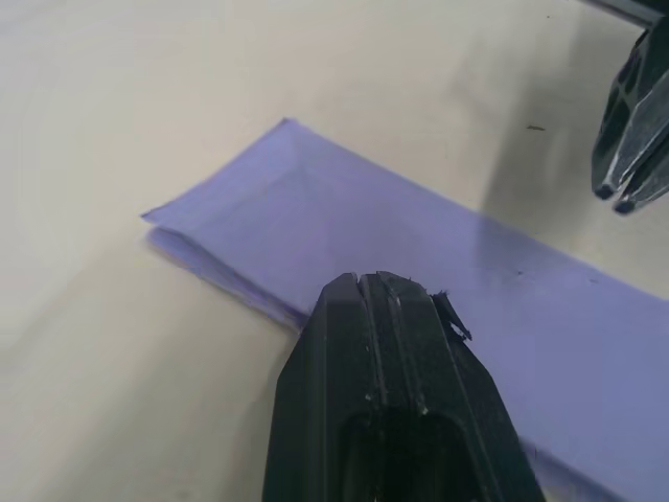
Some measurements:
**Give the depth of point (x=213, y=329) relative to the camera. (Unit: inches) Tell me briefly.**
Maybe 4.0 inches.

**Depth estimate for point (x=451, y=276), please. (Unit: inches) Tell me briefly.**
Roughly 4.8 inches from the viewpoint.

**What's the distance from my viewpoint to point (x=554, y=180) (inches)? Tell me briefly.**
Point (x=554, y=180) sits about 6.1 inches away.

**Where along the depth axis is point (x=399, y=218), counting from the camera (inches)? Tell me briefly.**
Point (x=399, y=218) sits about 5.2 inches away.

**Is the camera closer to point (x=494, y=247) than to point (x=297, y=271)?**
no

